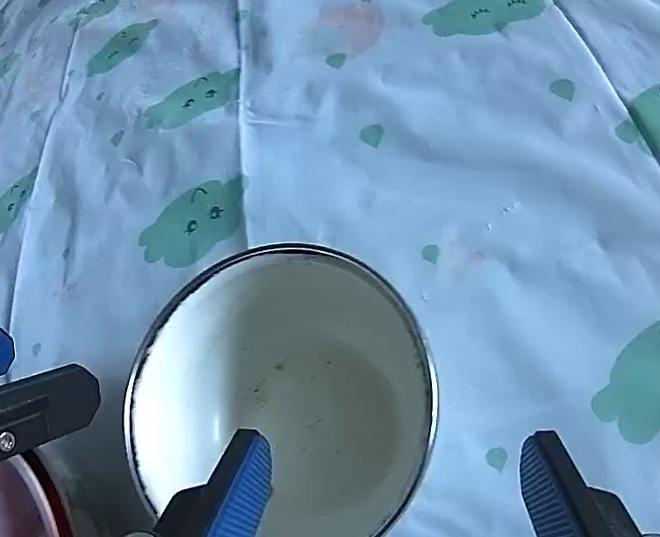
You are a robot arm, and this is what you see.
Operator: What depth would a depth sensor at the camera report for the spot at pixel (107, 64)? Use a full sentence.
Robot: Along the camera's viewing axis, the spot at pixel (107, 64) is 0.373 m out.
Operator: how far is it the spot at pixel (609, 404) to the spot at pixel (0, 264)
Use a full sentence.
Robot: The actual distance between the spot at pixel (609, 404) and the spot at pixel (0, 264) is close to 0.360 m.
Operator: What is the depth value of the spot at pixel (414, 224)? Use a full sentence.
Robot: The distance between the camera and the spot at pixel (414, 224) comes out to 0.214 m.
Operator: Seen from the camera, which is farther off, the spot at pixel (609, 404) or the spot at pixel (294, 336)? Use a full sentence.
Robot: For the spot at pixel (609, 404) versus the spot at pixel (294, 336), the deeper object is the spot at pixel (294, 336).
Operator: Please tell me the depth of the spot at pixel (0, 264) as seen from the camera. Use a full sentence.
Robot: The z-distance from the camera to the spot at pixel (0, 264) is 0.316 m.
